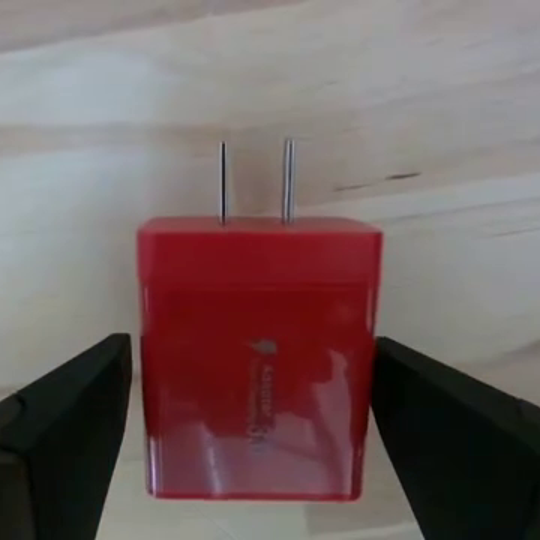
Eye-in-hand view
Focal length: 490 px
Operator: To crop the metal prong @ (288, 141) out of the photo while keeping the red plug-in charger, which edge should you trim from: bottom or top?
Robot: Top.
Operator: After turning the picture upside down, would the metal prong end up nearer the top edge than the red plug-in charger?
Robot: No.
